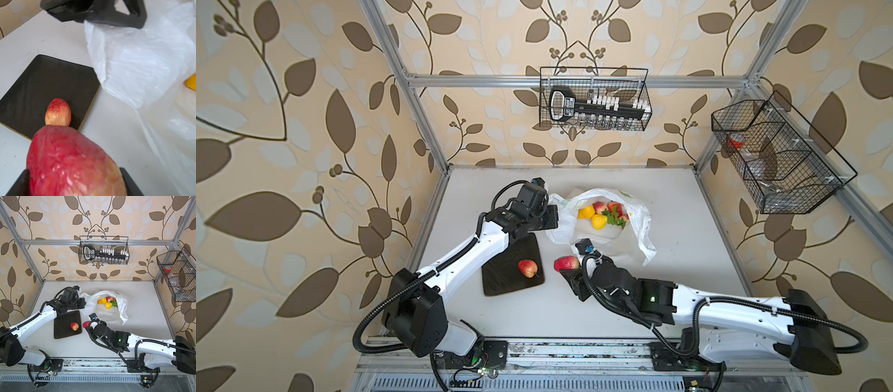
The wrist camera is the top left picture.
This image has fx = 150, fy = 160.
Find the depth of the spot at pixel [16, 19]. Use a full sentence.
The scene depth at the spot at pixel [16, 19] is 57.2 cm.
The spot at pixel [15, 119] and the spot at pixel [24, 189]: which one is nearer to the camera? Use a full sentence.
Looking at the spot at pixel [15, 119] and the spot at pixel [24, 189], what sits nearer the lens is the spot at pixel [24, 189].
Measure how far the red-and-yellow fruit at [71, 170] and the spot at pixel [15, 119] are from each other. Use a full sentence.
The estimated distance from the spot at pixel [15, 119] to the red-and-yellow fruit at [71, 170] is 29.7 cm.
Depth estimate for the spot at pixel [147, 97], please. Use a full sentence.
Looking through the camera, the spot at pixel [147, 97] is about 17.2 cm away.
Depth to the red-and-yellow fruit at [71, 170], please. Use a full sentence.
From where the picture was taken, the red-and-yellow fruit at [71, 170] is about 6.7 cm away.
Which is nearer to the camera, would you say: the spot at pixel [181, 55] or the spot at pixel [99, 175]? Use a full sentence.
The spot at pixel [181, 55] and the spot at pixel [99, 175] differ in depth, and the closer of them is the spot at pixel [99, 175].
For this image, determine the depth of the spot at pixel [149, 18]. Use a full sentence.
From the viewpoint of this photo, the spot at pixel [149, 18] is 18.2 cm away.
